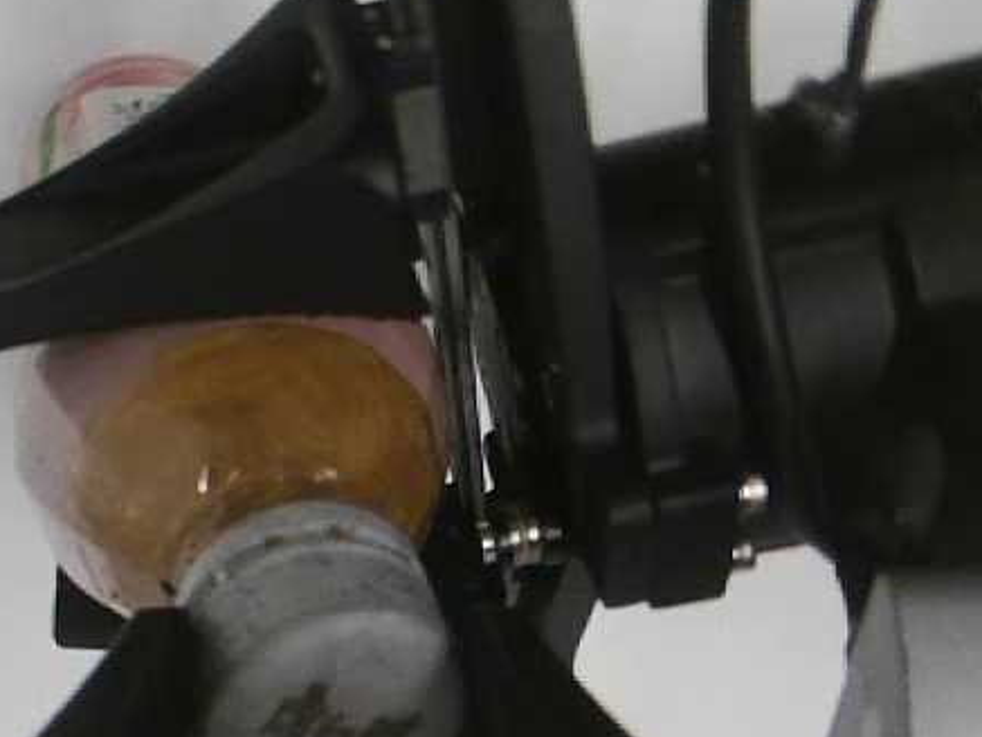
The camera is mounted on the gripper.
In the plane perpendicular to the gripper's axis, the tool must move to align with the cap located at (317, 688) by 0.2 cm left and 1.1 cm up.
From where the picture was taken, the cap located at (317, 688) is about 10.4 cm away.
